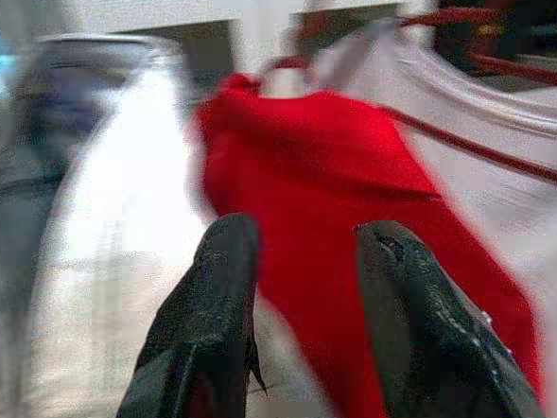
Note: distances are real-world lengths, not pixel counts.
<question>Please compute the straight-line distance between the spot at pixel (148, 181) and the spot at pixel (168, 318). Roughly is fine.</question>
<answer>16 cm</answer>
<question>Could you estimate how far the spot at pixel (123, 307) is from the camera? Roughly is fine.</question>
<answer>19 cm</answer>
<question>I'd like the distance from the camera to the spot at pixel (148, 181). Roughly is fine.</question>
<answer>21 cm</answer>
